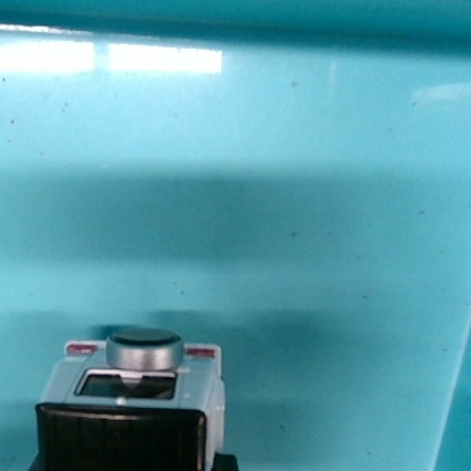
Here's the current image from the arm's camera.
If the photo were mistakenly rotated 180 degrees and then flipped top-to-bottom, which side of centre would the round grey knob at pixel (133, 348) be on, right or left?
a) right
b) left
a
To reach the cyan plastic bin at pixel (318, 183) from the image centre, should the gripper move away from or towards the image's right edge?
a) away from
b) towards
b
